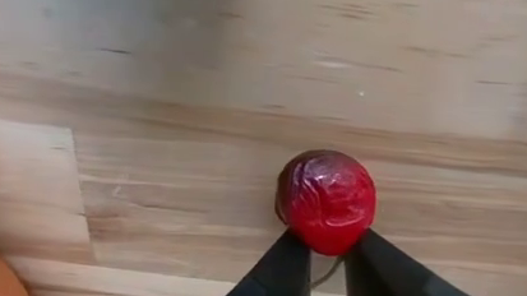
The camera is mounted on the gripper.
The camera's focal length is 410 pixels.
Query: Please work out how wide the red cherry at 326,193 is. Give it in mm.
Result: 24 mm
